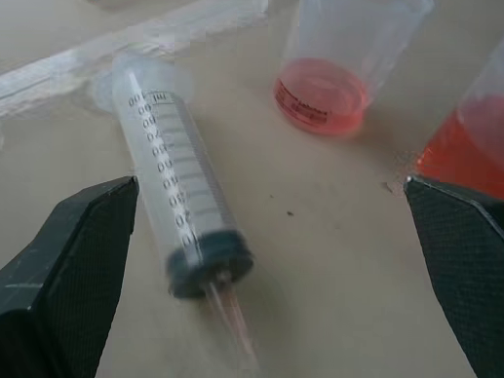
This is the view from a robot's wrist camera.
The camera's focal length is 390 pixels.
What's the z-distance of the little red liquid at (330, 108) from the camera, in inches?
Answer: 8.9 inches
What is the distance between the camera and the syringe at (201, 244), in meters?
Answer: 0.136 meters
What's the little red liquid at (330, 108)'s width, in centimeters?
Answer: 5.6 centimeters
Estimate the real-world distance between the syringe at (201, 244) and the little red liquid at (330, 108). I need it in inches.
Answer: 5.0 inches
